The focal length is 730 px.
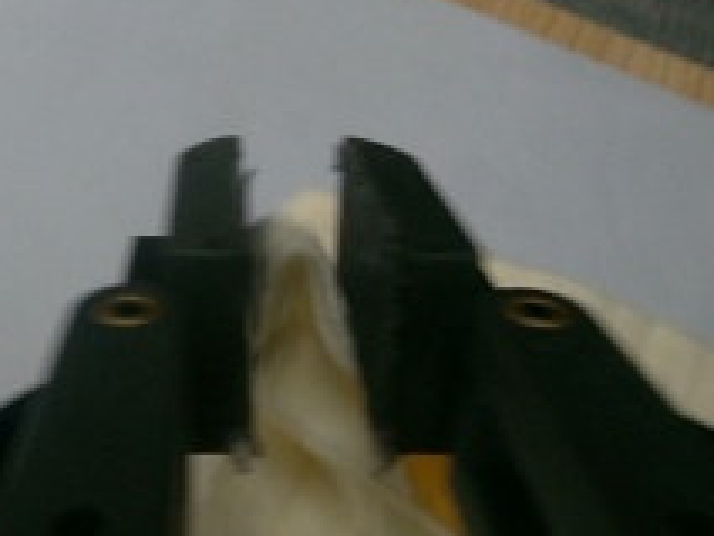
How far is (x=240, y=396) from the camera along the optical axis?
0.259 feet

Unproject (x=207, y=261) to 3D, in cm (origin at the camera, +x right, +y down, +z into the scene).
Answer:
(-1.6, -0.1, 7.8)

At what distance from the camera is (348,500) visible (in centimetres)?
11.2

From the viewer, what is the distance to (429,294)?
0.082 meters

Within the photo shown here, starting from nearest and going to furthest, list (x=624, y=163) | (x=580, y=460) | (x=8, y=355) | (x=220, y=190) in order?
(x=580, y=460), (x=220, y=190), (x=8, y=355), (x=624, y=163)

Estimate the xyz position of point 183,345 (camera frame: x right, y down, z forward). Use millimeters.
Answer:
(-17, 8, 71)

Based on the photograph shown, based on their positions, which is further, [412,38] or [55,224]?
[412,38]

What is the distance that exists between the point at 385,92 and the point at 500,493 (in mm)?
139

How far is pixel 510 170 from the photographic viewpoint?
0.188 metres

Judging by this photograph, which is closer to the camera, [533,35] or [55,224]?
[55,224]

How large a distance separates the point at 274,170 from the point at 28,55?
0.238 feet

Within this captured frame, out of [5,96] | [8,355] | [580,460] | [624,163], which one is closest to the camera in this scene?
[580,460]

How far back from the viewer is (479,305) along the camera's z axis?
0.079 m

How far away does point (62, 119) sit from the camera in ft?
0.556

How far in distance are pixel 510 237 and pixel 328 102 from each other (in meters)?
0.056

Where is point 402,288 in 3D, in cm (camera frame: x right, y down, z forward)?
(0.5, 0.2, 8.2)

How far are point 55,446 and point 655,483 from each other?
0.044 m

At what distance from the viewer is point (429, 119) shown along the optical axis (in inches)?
7.52

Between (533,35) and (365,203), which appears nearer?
(365,203)

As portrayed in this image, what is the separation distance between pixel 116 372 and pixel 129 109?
126mm

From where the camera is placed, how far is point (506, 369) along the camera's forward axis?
70mm

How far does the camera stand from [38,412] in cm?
5.8

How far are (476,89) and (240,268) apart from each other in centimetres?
13.7
